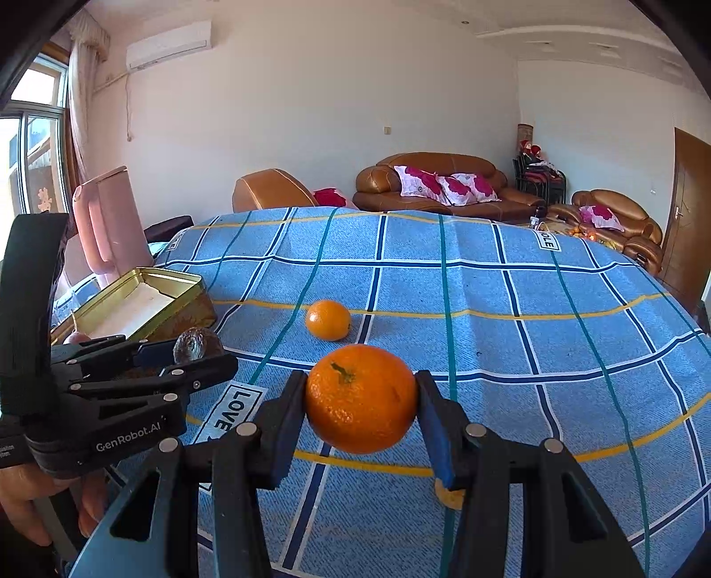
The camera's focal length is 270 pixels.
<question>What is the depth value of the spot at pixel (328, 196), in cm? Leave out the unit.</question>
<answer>189.3</answer>
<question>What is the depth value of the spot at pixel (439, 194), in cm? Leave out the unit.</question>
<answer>218.1</answer>
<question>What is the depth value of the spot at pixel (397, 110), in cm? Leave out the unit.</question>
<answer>232.6</answer>
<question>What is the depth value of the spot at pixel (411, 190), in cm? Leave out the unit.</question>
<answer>216.9</answer>
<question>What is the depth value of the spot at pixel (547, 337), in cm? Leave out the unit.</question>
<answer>21.5</answer>
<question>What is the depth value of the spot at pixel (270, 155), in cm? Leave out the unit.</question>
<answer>209.6</answer>
